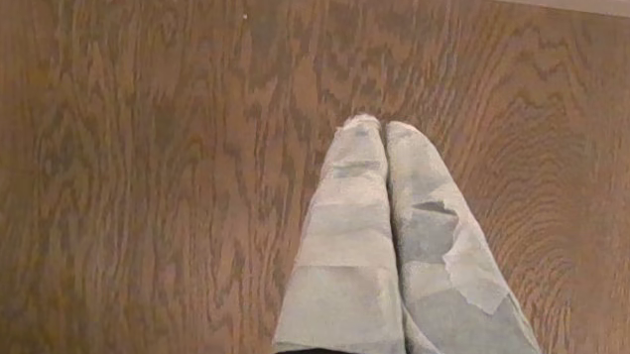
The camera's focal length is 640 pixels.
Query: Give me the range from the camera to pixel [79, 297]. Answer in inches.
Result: 24
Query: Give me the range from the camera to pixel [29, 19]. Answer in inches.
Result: 25
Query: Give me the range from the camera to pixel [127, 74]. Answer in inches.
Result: 25
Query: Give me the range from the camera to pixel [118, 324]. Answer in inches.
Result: 24
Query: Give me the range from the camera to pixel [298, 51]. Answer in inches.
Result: 25
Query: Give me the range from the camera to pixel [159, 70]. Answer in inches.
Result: 25
